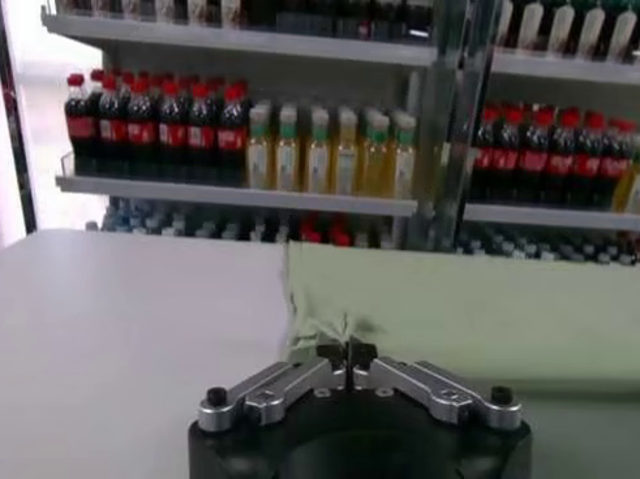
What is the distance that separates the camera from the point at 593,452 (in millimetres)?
266

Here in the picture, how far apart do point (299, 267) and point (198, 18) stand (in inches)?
30.00

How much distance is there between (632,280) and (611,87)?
1.10 m

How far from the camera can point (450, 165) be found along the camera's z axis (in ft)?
3.12

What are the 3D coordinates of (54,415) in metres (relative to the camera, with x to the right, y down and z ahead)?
(-0.168, 0.112, 0.267)

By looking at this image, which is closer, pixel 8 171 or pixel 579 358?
pixel 579 358

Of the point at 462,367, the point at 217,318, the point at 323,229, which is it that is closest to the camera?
the point at 462,367

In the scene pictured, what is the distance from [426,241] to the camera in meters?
1.05

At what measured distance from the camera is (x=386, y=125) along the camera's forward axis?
1044mm

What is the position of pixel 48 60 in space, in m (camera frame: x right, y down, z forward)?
(-0.949, -0.626, 1.497)

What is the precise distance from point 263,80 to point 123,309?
1061mm

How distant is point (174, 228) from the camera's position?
3.777 feet

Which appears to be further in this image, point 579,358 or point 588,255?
point 588,255

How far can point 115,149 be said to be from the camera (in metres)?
1.03

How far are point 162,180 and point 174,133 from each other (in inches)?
4.75

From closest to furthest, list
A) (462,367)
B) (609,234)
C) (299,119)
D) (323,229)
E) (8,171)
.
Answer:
(462,367) → (299,119) → (323,229) → (609,234) → (8,171)

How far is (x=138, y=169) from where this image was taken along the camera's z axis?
1.05 metres

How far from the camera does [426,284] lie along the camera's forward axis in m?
0.48

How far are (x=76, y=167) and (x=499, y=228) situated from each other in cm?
119.9

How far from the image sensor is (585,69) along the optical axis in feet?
3.29

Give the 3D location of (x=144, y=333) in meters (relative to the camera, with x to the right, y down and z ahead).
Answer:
(-0.147, 0.079, 0.355)

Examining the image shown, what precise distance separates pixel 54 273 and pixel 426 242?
809mm
